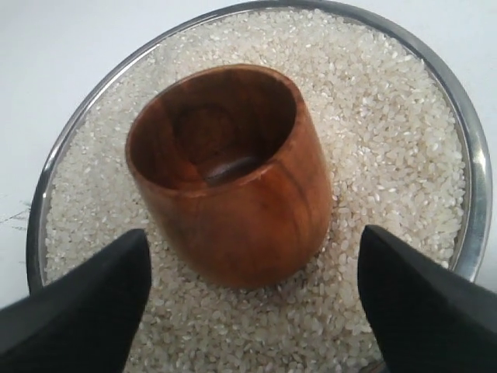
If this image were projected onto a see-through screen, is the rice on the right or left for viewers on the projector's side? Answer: right
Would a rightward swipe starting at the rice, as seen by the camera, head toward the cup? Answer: no
